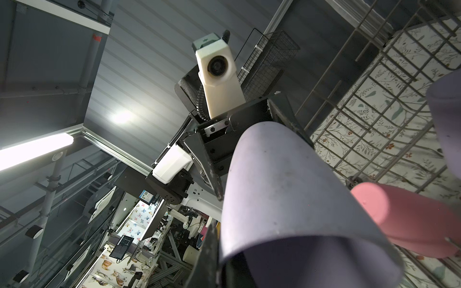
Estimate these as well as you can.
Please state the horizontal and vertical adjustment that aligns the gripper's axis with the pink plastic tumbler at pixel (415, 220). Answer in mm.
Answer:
right: 239 mm / down: 85 mm
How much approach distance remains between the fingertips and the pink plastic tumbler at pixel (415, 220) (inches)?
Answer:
3.1 in
